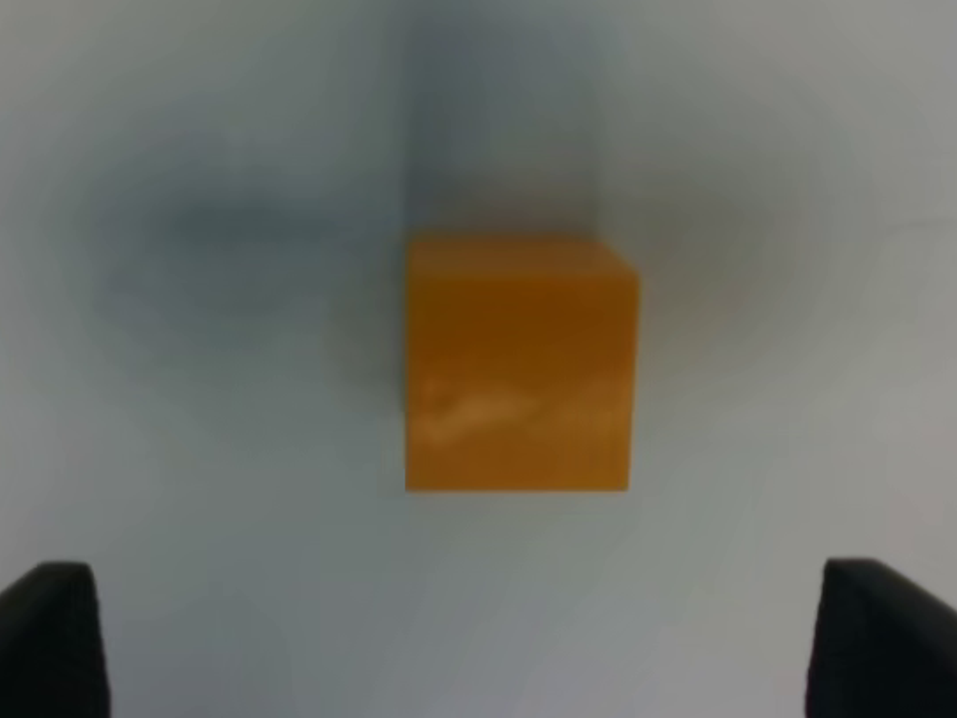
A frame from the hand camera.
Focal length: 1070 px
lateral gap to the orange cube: Right 1.0 cm
